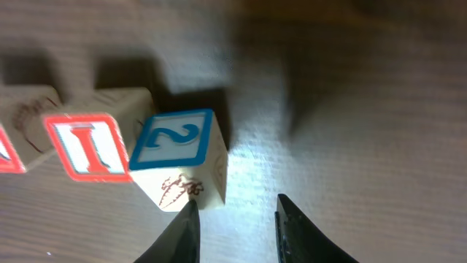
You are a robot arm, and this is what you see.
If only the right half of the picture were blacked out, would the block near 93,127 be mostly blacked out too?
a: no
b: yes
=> a
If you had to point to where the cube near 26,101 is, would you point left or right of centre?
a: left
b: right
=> a
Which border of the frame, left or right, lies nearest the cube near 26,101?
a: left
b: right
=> a
